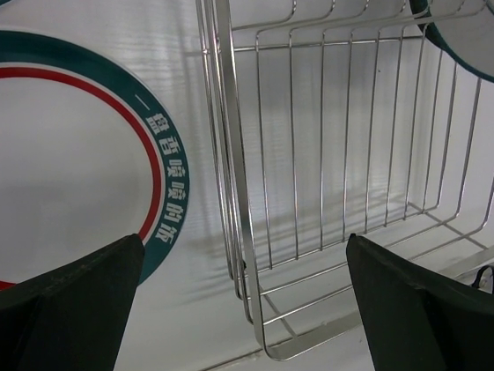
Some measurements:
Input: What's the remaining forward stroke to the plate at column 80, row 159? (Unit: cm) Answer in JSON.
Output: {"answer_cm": 9.7}
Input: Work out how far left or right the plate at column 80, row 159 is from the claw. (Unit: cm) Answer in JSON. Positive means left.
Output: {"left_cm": 11.9}
